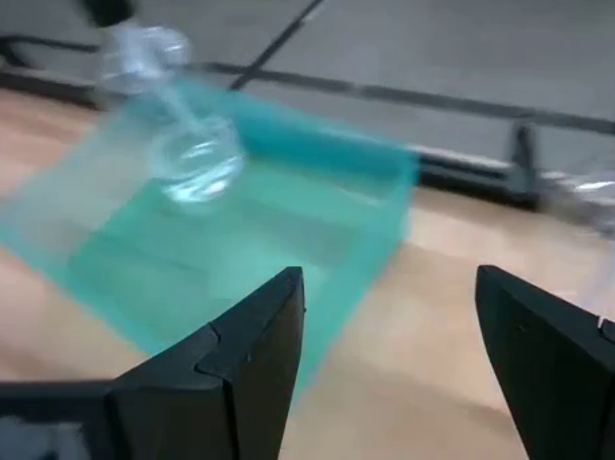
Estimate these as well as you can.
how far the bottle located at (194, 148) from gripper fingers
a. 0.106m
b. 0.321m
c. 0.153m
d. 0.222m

b. 0.321m

